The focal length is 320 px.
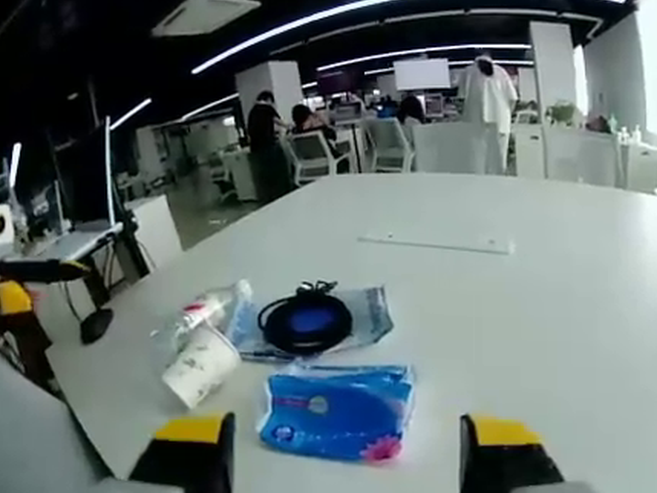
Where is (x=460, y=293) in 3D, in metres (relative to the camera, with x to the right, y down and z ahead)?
(0.182, 0.062, 0.416)

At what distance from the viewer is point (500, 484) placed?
0.177ft

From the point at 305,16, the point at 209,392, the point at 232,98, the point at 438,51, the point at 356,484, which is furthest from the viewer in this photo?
the point at 232,98

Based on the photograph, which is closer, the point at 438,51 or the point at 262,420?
the point at 262,420

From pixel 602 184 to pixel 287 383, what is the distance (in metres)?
1.647

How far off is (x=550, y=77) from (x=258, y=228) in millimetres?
5526

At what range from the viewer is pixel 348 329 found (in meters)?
0.369

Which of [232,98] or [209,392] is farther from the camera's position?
[232,98]

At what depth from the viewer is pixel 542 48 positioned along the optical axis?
3612 mm

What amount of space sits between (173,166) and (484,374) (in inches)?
244.30

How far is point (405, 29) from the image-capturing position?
4698 mm

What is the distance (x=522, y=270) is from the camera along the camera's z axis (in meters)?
0.434

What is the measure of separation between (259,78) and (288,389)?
5.882 metres

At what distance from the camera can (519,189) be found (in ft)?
2.656

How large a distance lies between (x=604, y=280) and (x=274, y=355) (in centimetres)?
49.5

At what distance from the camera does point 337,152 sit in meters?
3.108

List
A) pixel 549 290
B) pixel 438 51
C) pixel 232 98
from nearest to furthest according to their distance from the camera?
pixel 549 290
pixel 438 51
pixel 232 98

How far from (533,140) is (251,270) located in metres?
2.882

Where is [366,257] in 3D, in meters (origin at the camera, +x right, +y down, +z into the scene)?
(0.068, 0.020, 0.568)

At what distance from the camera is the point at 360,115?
144.30 inches

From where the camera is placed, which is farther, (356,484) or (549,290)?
(549,290)

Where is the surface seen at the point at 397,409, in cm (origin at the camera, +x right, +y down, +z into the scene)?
(5.8, 13.7, 24.2)

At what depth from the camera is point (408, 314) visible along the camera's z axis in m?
0.397
